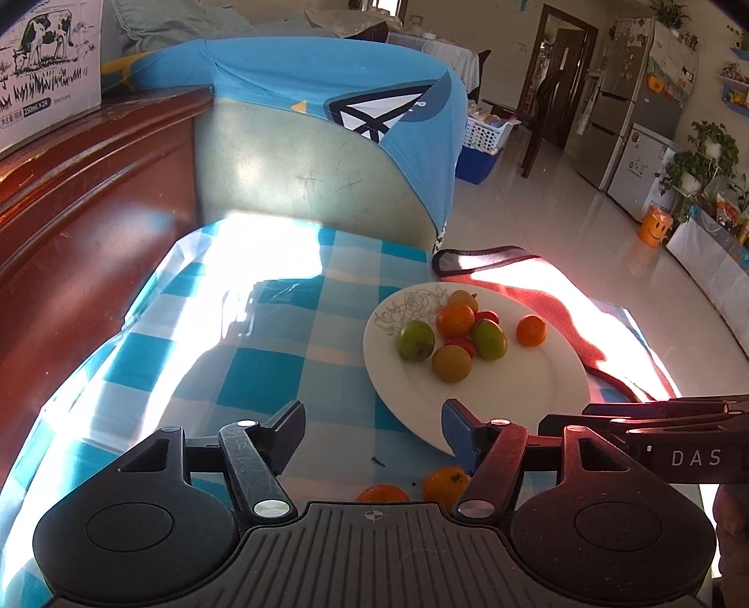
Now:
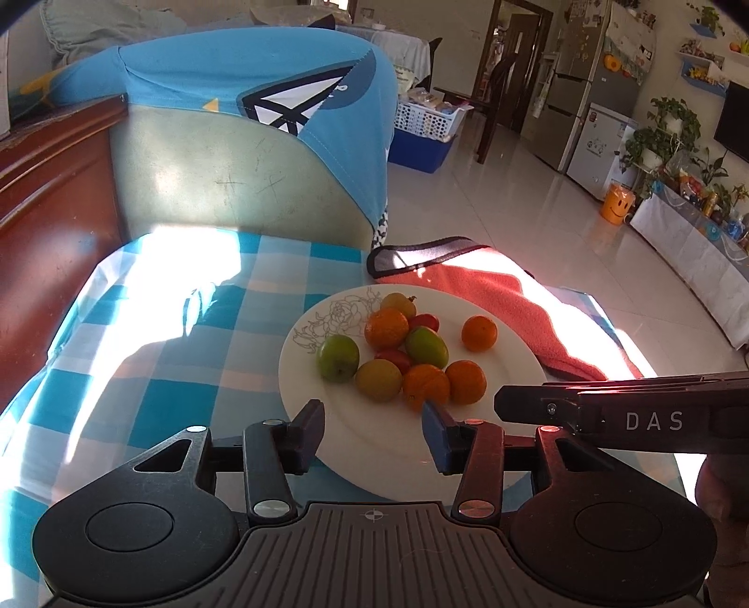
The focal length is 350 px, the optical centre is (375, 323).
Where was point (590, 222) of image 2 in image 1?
[627, 242]
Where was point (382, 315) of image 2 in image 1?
[453, 308]
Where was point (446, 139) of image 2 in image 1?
[493, 152]
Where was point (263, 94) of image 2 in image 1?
[349, 102]
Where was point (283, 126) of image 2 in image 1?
[366, 133]
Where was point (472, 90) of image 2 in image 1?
[518, 103]
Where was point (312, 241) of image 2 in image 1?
[383, 239]
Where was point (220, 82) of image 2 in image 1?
[308, 86]
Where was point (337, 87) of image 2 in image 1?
[417, 102]
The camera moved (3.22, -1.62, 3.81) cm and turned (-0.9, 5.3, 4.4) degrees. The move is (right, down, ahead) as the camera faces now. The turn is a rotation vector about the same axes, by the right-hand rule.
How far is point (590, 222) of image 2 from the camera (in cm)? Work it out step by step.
In image 1: (627, 242)
Lens distortion: too large to triangulate
Depth ≈ 175.1 cm
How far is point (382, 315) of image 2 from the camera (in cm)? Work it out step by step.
In image 1: (453, 308)
Lens distortion: small
Without the rotation = (453, 308) rotated by (0.9, -5.3, -4.4) degrees = (418, 298)
Shift in x = 418 - 382 = 36 px
Pixels from centre = 418 - 375 = 43 px
Depth = (focal length * move right - pixels from centre * move ahead) / shift = (350 * 3.22 - 43 * 3.81) / 36 = (1127 - 163.83) / 36 = 963.17 / 36 = 26.8 cm
